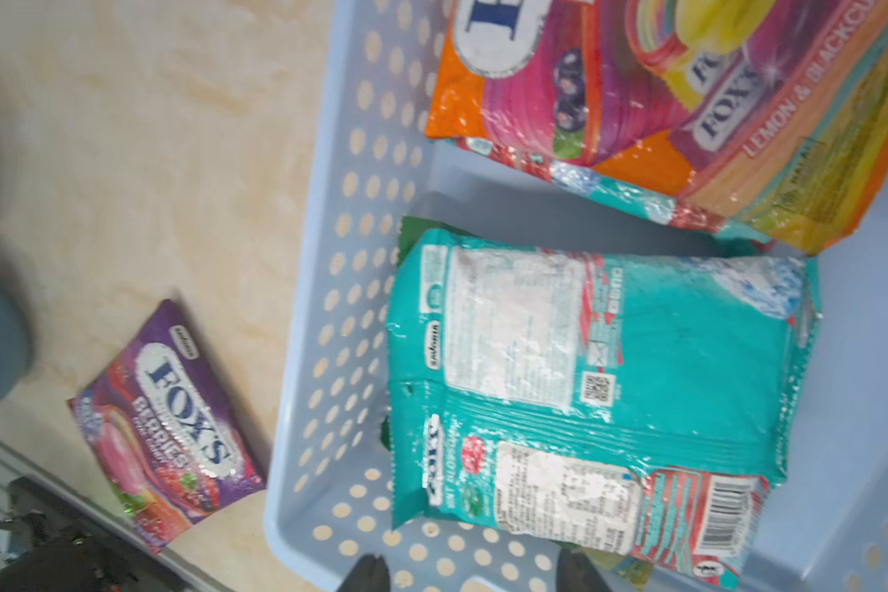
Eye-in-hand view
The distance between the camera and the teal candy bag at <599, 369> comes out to 16.0 cm.
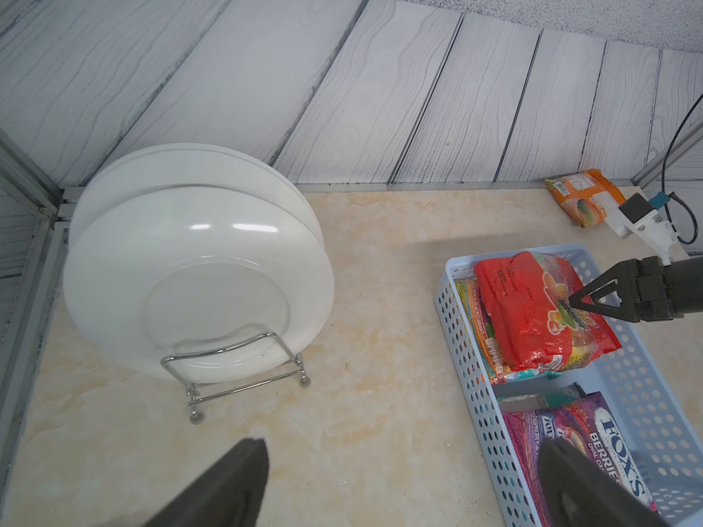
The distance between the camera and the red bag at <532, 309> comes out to 34.3 cm.
